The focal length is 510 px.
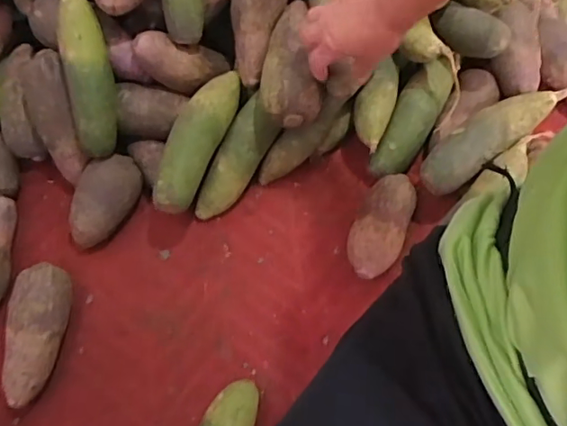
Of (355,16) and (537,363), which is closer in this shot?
(537,363)

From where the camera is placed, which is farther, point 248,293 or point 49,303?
point 248,293

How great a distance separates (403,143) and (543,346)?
1.511ft

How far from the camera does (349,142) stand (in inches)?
28.46

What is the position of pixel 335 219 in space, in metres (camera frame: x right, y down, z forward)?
(0.071, 0.009, 0.703)

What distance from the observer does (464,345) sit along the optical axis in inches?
11.64

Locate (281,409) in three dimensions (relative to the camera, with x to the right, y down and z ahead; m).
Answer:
(-0.003, 0.231, 0.602)

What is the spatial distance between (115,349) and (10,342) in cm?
11.8

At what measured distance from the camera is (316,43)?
1.841 ft

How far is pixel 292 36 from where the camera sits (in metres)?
0.626

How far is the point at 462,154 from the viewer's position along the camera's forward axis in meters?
0.632

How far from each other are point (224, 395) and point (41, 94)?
0.417 meters

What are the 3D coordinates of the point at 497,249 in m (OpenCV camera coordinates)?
(0.136, 0.023, 0.327)

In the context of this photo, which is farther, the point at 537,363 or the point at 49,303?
the point at 49,303

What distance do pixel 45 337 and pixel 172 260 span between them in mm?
175

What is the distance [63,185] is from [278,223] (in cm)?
31.0

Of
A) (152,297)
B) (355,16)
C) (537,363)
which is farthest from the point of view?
(152,297)

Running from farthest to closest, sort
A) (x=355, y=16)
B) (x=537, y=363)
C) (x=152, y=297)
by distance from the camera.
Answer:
(x=152, y=297) → (x=355, y=16) → (x=537, y=363)

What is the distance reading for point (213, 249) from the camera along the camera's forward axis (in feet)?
2.245

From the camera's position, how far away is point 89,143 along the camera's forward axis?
63.0cm

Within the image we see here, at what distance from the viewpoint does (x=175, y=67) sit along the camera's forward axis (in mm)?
668

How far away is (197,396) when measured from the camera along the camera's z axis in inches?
24.31

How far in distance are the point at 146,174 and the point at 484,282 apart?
0.493m
